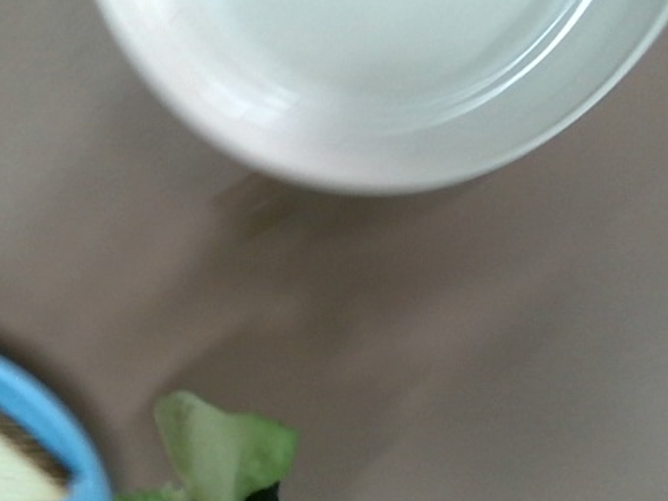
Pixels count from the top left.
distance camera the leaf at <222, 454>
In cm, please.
14.4
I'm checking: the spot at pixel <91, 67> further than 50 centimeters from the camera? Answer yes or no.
No
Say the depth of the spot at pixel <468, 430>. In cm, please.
30.9
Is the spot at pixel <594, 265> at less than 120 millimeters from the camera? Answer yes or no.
No
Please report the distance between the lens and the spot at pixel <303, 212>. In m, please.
0.256
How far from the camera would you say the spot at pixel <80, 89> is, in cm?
23.0
